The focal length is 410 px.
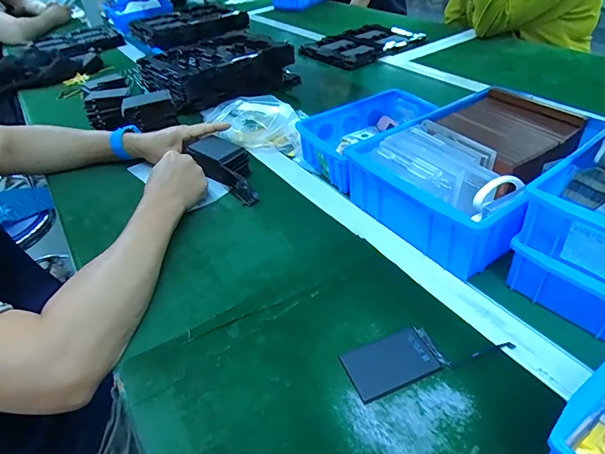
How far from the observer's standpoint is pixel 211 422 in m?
0.330

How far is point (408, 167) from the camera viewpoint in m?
0.485

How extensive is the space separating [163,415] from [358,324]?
192 millimetres

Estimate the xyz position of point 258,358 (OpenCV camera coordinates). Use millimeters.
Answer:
(-41, 122, 377)

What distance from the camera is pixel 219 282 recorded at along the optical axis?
0.463m

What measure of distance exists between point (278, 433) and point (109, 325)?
0.609 ft

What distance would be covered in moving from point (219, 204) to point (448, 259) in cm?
31.8

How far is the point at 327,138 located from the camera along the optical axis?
0.665 metres

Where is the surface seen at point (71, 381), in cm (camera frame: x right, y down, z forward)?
(-19.4, 13.0, 34.1)

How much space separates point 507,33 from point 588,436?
1.064 m

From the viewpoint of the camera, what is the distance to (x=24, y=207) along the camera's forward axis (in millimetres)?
1233

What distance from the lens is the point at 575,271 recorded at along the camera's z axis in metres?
0.354

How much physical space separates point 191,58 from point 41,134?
14.81 inches

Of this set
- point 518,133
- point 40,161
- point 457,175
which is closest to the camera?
point 457,175

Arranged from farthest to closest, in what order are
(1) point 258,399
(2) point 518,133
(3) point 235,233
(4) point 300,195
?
(2) point 518,133 > (4) point 300,195 > (3) point 235,233 > (1) point 258,399

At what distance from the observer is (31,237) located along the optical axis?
122.1cm

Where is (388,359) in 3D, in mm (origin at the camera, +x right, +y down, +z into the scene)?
(77, 119, 366)

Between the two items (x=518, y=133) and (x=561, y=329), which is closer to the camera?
(x=561, y=329)

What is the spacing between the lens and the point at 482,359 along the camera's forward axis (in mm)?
355

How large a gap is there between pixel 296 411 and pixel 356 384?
5.6 centimetres

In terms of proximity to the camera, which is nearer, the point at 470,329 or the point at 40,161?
the point at 470,329

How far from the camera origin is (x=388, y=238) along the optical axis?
508 millimetres

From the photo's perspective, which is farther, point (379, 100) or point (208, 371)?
point (379, 100)
